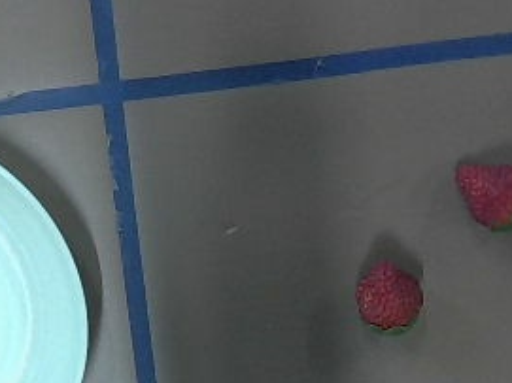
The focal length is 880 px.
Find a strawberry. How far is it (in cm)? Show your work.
Location: (501, 195)
Edge pixels: (496, 165), (496, 229)
Apparent span = 229 − 165 = 64 px
Actual span ≈ 3.0 cm
Depth = focal length × actual span / apparent span = 880 × 3.0 / 64 = 41.2 cm
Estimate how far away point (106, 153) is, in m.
0.427
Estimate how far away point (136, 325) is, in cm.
44.9
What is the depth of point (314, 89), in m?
0.423
